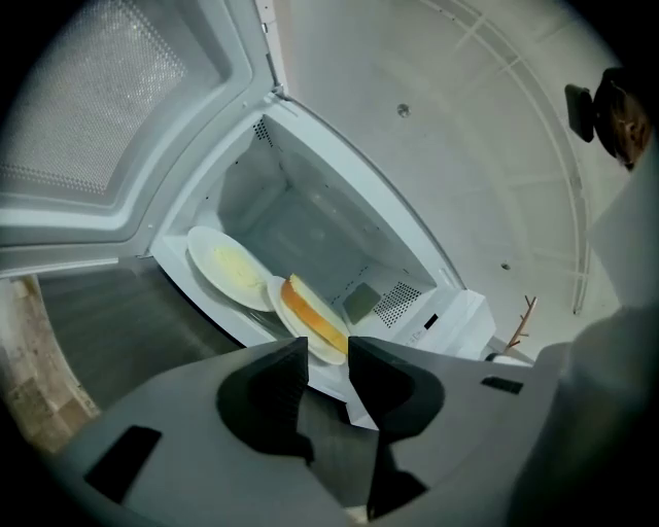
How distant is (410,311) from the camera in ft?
0.58

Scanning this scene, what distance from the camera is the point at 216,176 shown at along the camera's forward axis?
139 mm

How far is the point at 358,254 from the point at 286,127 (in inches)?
12.86

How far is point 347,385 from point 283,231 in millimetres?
351

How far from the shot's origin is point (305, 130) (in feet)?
0.41

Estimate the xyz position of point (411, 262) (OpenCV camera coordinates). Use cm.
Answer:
(10.4, 0.0, 18.3)

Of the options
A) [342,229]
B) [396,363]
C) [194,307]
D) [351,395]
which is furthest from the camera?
[342,229]

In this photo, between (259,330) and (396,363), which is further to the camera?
(259,330)

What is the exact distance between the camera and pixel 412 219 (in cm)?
15.0

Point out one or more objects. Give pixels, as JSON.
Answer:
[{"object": "microwave door", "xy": [104, 114]}]

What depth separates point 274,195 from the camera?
0.34 metres

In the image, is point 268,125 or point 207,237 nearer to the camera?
point 268,125

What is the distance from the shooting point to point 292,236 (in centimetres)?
38.8

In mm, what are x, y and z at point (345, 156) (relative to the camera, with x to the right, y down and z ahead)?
(16, -103, 134)

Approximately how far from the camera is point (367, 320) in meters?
0.23

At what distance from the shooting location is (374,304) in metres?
0.25

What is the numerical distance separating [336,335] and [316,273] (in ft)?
0.74

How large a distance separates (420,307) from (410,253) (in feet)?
0.22
